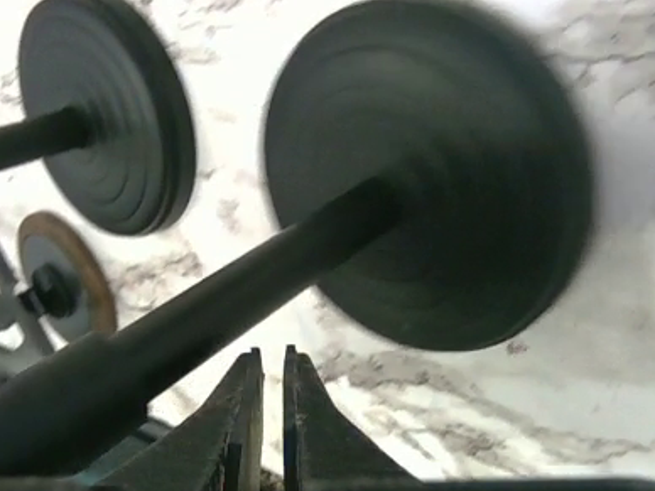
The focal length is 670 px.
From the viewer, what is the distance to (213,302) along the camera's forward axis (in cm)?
15.6

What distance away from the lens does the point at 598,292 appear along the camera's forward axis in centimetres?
19.1

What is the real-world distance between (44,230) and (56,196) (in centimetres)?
2.2

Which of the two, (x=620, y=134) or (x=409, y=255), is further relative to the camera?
(x=409, y=255)

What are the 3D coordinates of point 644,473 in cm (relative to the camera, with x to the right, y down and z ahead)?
(9.7, 7.0, 20.2)

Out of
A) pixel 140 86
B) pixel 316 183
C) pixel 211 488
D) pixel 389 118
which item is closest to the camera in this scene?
pixel 211 488

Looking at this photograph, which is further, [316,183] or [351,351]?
[351,351]

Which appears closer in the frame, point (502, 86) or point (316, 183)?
point (502, 86)

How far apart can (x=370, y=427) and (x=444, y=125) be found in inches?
5.48

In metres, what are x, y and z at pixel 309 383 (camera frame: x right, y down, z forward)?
(-0.003, 0.025, 0.120)

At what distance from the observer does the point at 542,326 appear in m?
0.21

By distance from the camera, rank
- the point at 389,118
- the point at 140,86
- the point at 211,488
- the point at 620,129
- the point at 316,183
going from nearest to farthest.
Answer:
the point at 211,488 < the point at 620,129 < the point at 389,118 < the point at 316,183 < the point at 140,86

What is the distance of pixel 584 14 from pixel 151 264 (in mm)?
235

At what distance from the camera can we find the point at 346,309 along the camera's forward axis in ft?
0.79

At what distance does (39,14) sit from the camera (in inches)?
11.45

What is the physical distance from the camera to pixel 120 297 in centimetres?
36.5

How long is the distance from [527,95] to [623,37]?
25mm

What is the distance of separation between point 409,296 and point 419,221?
0.089ft

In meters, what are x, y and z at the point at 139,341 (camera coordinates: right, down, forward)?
(-0.041, 0.021, 0.141)

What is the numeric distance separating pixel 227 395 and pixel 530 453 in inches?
5.91

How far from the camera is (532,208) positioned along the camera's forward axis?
183 mm

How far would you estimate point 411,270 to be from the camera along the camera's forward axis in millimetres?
212

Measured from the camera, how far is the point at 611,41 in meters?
0.17
